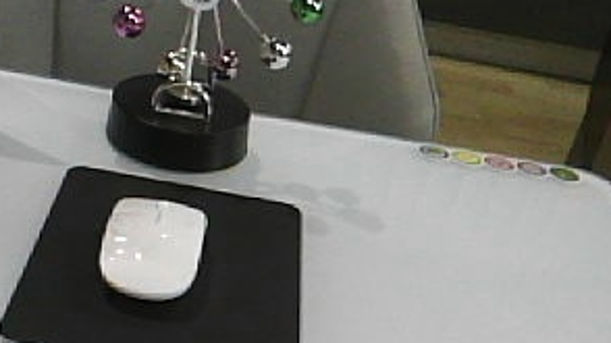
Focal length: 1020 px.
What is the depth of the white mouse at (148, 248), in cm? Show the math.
Real size: about 5.7 cm
Edge pixels: (102, 238), (198, 259)
Apparent size = sqrt((198 - 102)^2 + (259 - 238)^2) = 98 px
Depth = focal length * real size / apparent size = 1020 * 5.7 / 98 = 59.3 cm
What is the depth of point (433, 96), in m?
0.897
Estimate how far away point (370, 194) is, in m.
0.762
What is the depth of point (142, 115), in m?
0.729
